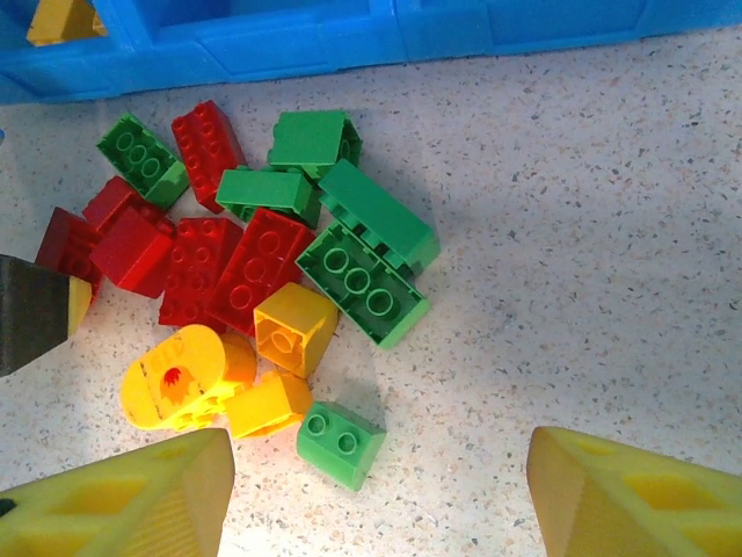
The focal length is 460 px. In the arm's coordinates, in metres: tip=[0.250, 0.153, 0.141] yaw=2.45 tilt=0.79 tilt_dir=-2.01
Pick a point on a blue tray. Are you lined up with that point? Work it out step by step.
Blue tray: at (164, 43)
Where the gripper would land if it went straight down: (449, 435)
Offset right in the image ≈ -0.139 m
Offset up in the image ≈ 0.209 m
Image right, in the arm's axes = (cos(yaw), sin(yaw)) = (cos(2.45), sin(2.45)) = (-0.770, 0.638)
Image up, in the arm's axes = (-sin(yaw), cos(yaw)) = (-0.638, -0.770)
Move = offset right · image right + offset up · image up = -0.139 · (-0.770, 0.638) + 0.209 · (-0.638, -0.770) = (-0.026, -0.250) m
New position = tip + move = (0.250, 0.153) + (-0.026, -0.250) = (0.224, -0.097) m
Length of the move = √((-0.026)² + (-0.250)²) = 0.251 m
Lined up (within 0.02 m)? 0.251 ≥ 0.02, so no
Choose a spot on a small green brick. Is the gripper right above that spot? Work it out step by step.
Small green brick: at (143, 159)
Where the gripper would land if it went straight down: (449, 435)
Offset right in the image ≈ -0.177 m
Offset up in the image ≈ 0.164 m
Image right, in the arm's axes = (cos(yaw), sin(yaw)) = (cos(2.45), sin(2.45)) = (-0.770, 0.638)
Image up, in the arm's axes = (-sin(yaw), cos(yaw)) = (-0.638, -0.770)
Move = offset right · image right + offset up · image up = -0.177 · (-0.770, 0.638) + 0.164 · (-0.638, -0.770) = (0.032, -0.239) m
New position = tip + move = (0.250, 0.153) + (0.032, -0.239) = (0.282, -0.086) m
Length of the move = √(0.032² + (-0.239)²) = 0.241 m
Lined up (within 0.02 m)? 0.241 ≥ 0.02, so no
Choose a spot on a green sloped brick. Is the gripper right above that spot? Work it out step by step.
Green sloped brick: at (354, 197)
Where the gripper would land if it went straight down: (449, 435)
Offset right in the image ≈ -0.036 m
Offset up in the image ≈ 0.111 m
Image right, in the arm's axes = (cos(yaw), sin(yaw)) = (cos(2.45), sin(2.45)) = (-0.770, 0.638)
Image up, in the arm's axes = (-sin(yaw), cos(yaw)) = (-0.638, -0.770)
Move = offset right · image right + offset up · image up = -0.036 · (-0.770, 0.638) + 0.111 · (-0.638, -0.770) = (-0.043, -0.108) m
New position = tip + move = (0.250, 0.153) + (-0.043, -0.108) = (0.207, 0.045) m
Length of the move = √((-0.043)² + (-0.108)²) = 0.116 m
Lined up (within 0.02 m)? 0.116 ≥ 0.02, so no
